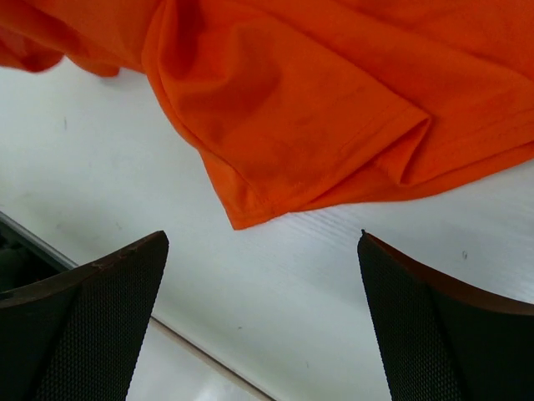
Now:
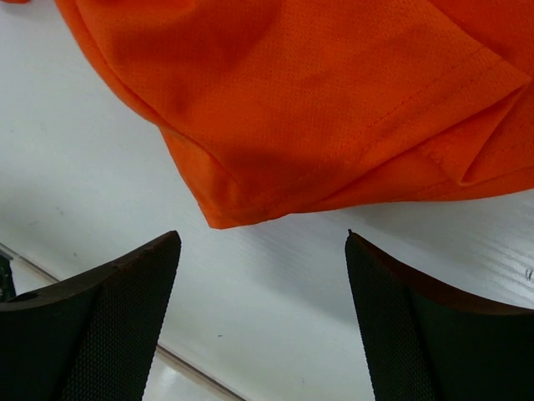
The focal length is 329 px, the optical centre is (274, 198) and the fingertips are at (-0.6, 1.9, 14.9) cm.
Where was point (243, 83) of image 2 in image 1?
[257, 123]
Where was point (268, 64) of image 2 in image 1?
[273, 112]
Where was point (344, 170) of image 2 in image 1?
[324, 180]
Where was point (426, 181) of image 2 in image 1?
[380, 186]
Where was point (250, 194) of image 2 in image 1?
[261, 199]
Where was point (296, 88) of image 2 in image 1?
[291, 126]
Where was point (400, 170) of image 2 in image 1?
[364, 179]
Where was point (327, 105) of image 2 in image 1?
[311, 136]
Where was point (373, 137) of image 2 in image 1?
[342, 156]
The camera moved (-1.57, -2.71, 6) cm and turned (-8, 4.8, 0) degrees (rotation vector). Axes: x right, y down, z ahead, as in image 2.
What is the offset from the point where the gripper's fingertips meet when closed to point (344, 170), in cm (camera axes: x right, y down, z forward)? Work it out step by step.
In image 1: (324, 180)
Lens distortion: small
With the camera's turn undone = (324, 180) rotated by (8, -4.8, 0) degrees = (297, 134)
Parallax in x = 297 - 344 = -47 px
Pixels from centre = 297 - 274 = 23 px
Depth = (focal length · move right - pixels from centre · move ahead) / parallax = (329 · (-1.57) - 23 · 6) / (-47) = (-516.53 - 138) / (-47) = -654.53 / (-47) = 13.9 cm
Right of the camera = (x - centre x) · depth / focal length = (344 - 274) · 13.9 / 329 = 3.0 cm
Down from the camera = (y - centre y) · depth / focal length = (170 - 198) · 13.9 / 329 = -1.2 cm
Offset = (right, down, depth) - fingertips = (3.0, -1.2, 13.9) - (-0.6, 1.9, 14.9) = (3.6, -3.1, -1.0) cm
Is that point where the fingertips would close? no
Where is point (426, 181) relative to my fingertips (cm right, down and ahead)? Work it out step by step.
In image 1: (380, 186)
Lens distortion: small
With the camera's turn undone = (380, 186) rotated by (8, -4.8, 0) degrees = (352, 140)
Parallax in x = 352 - 426 = -74 px
Pixels from centre = 352 - 274 = 78 px
Depth = (focal length · move right - pixels from centre · move ahead) / parallax = (329 · (-1.57) - 78 · 6) / (-74) = (-516.53 - 468) / (-74) = -984.53 / (-74) = 13.3 cm
Right of the camera = (x - centre x) · depth / focal length = (426 - 274) · 13.3 / 329 = 6.1 cm
Down from the camera = (y - centre y) · depth / focal length = (181 - 198) · 13.3 / 329 = -0.7 cm
Offset = (right, down, depth) - fingertips = (6.1, -0.7, 13.3) - (-0.6, 1.9, 14.9) = (6.7, -2.6, -1.6) cm
Is that point where the fingertips would close? no
